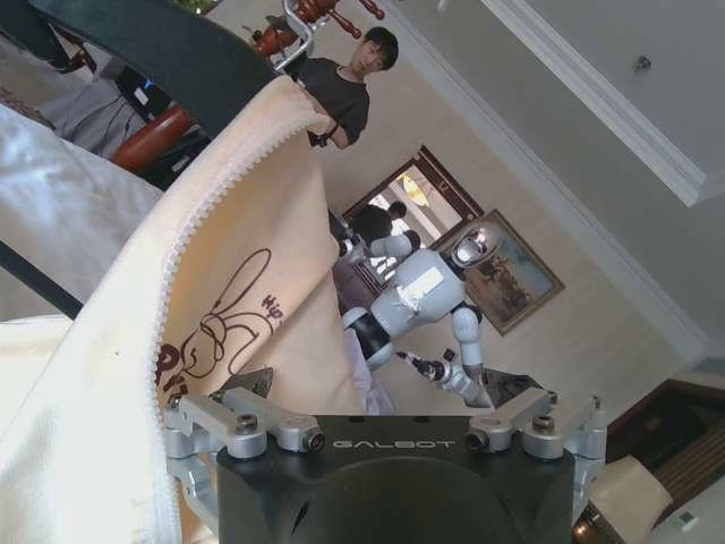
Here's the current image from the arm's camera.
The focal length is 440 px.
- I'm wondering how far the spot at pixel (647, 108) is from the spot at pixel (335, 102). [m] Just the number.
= 1.69
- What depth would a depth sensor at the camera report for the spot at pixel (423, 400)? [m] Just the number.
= 3.45
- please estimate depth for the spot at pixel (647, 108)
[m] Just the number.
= 2.37
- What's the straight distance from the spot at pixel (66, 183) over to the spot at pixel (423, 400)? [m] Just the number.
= 3.12
